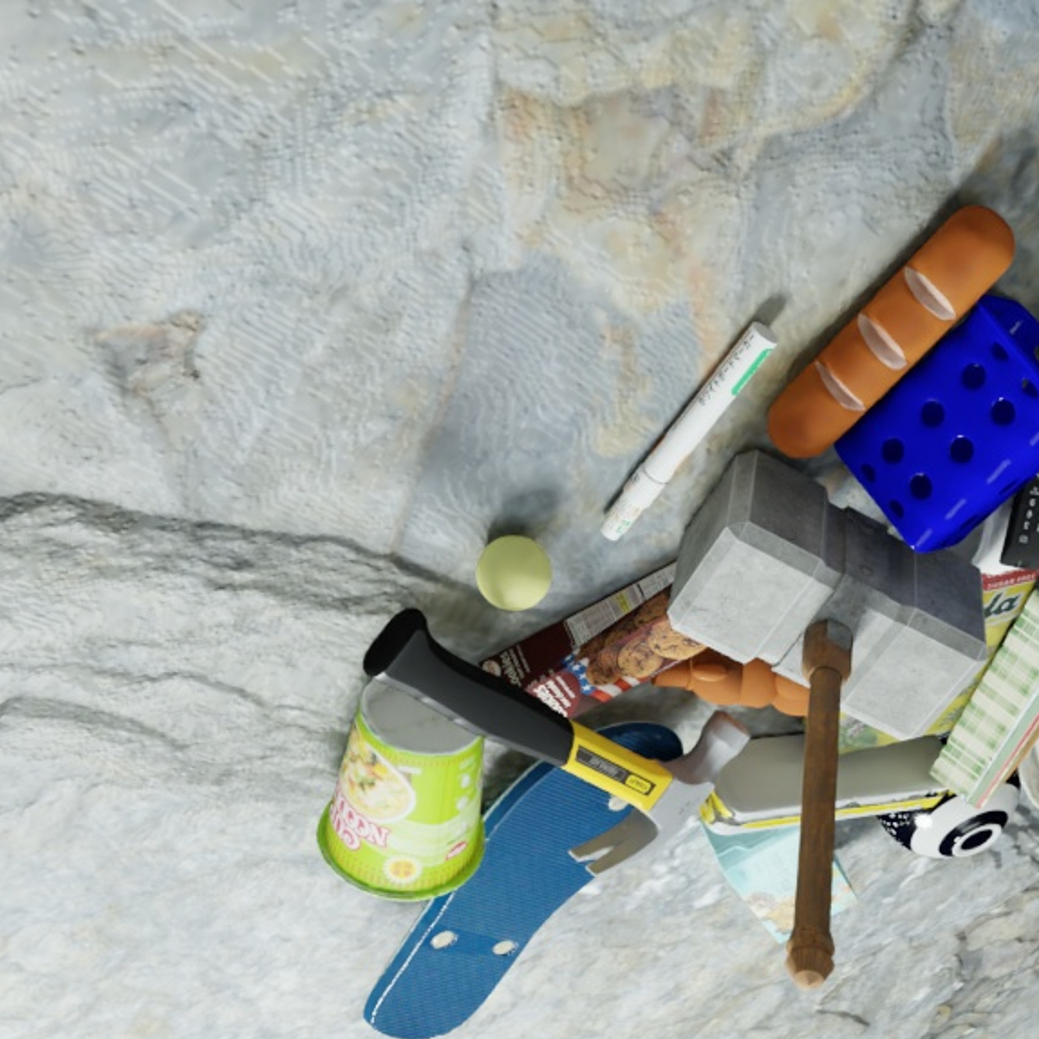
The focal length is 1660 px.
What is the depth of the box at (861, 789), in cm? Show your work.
Opposite edges: (702, 819), (947, 789)
True size ~ 17.5 cm
Size in pixels = sqrt((947 - 702)**2 + (819 - 789)**2) = 247 px
Distance from the camera = focal length * true size / size in pixels = 1660 * 17.5 / 247 = 117.6 cm
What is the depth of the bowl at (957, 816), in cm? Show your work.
Opposite edges: (881, 827), (1018, 798)
True size ~ 11.0 cm
Size in pixels = sqrt((1018 - 881)**2 + (827 - 798)**2) = 140 px
Distance from the camera = focal length * true size / size in pixels = 1660 * 11.0 / 140 = 130.4 cm
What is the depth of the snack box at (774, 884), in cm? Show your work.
Opposite edges: (725, 832), (785, 943)
True size ~ 9.6 cm
Size in pixels = sqrt((785 - 725)**2 + (943 - 832)**2) = 126 px
Distance from the camera = focal length * true size / size in pixels = 1660 * 9.6 / 126 = 126.5 cm
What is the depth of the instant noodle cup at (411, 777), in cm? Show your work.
Opposite edges: (394, 684), (394, 899)
True size ~ 12.3 cm
Size in pixels = 899 - 684 = 215 px
Distance from the camera = focal length * true size / size in pixels = 1660 * 12.3 / 215 = 95.0 cm
